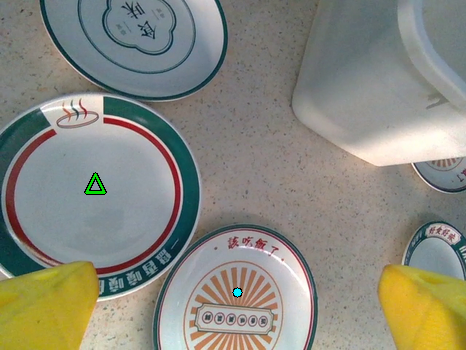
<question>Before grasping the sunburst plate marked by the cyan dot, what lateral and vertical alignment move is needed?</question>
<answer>Right by 0.0 inches; down by 6.9 inches.</answer>
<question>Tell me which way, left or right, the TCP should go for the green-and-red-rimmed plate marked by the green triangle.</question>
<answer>Left.</answer>
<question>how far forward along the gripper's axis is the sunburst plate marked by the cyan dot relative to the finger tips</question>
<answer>Approximately 5.6 inches.</answer>
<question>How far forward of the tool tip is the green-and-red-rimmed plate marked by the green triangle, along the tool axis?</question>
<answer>Approximately 6.3 inches.</answer>
